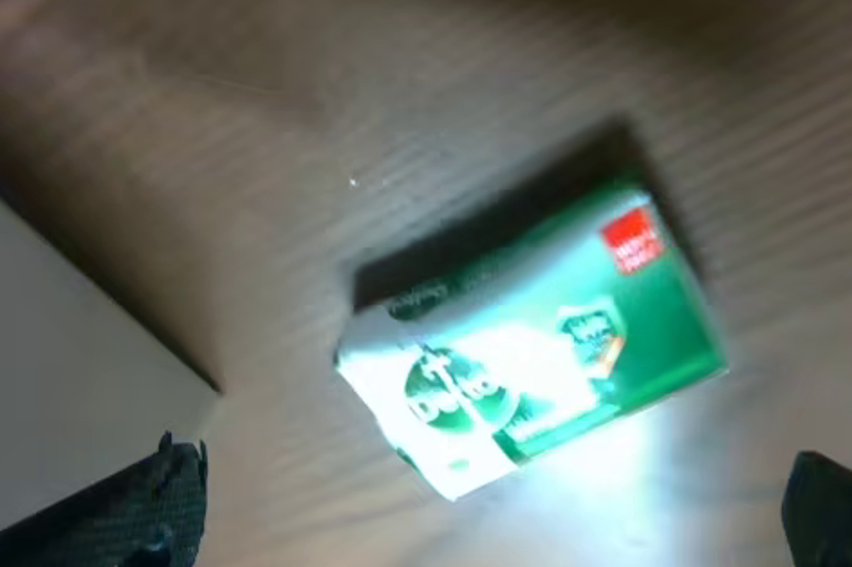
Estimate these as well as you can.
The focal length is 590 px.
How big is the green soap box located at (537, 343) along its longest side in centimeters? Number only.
8.6
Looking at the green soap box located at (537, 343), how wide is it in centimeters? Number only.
5.1
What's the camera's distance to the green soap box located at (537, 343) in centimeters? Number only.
13.9
